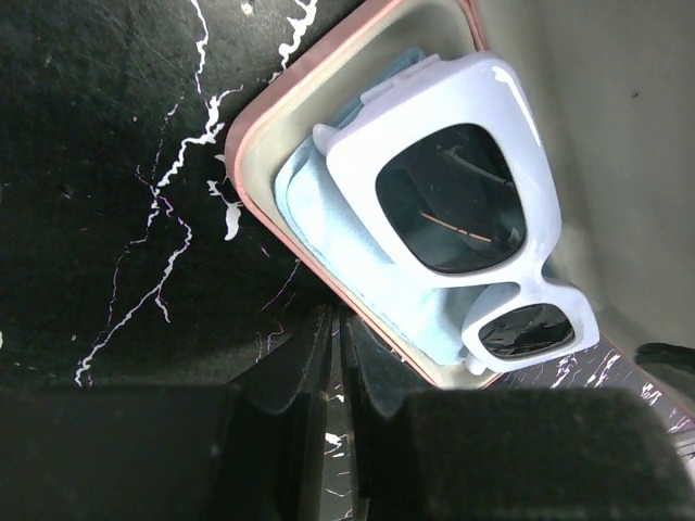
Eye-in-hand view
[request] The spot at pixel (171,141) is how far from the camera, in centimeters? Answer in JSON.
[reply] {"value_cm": 10.0}
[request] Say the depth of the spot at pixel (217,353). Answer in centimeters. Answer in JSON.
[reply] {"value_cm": 14.1}
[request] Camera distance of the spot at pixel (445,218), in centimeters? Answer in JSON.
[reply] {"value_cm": 12.1}
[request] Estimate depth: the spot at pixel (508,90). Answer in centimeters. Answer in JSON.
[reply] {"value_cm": 8.8}
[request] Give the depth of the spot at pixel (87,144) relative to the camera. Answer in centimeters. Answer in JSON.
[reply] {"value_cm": 9.3}
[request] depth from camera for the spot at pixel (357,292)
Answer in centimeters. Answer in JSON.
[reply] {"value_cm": 13.4}
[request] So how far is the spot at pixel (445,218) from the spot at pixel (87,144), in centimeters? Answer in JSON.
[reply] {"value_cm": 9.1}
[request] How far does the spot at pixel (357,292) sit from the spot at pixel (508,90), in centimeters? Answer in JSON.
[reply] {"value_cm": 7.1}
